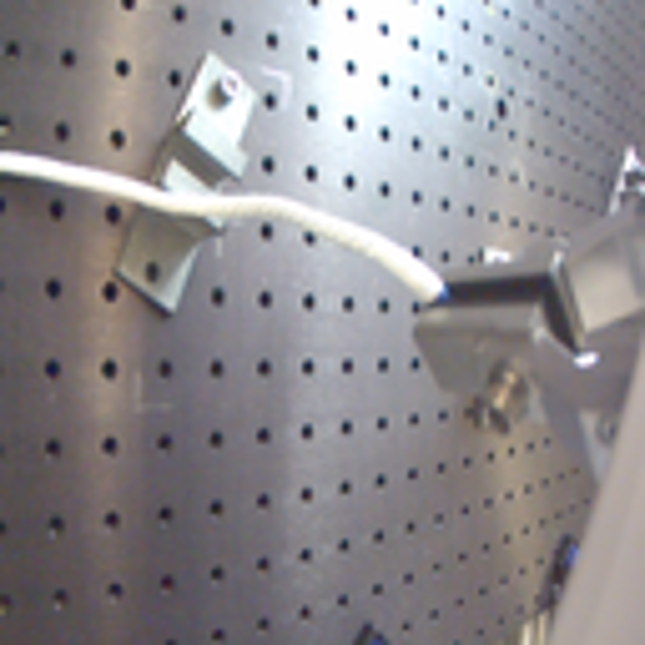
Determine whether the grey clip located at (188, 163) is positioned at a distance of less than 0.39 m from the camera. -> Yes.
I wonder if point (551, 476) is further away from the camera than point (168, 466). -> Yes.
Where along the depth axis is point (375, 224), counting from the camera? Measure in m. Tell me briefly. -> The distance between the lens and point (375, 224) is 0.282 m.
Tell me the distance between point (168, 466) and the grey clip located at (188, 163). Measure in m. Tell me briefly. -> Point (168, 466) and the grey clip located at (188, 163) are 0.097 m apart.
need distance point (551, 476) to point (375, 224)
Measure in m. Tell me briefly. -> In the real scene, point (551, 476) and point (375, 224) are separated by 0.225 m, point to point.
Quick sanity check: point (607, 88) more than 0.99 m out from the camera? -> No.
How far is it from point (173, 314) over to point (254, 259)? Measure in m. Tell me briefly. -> The distance separating point (173, 314) and point (254, 259) is roughly 0.043 m.
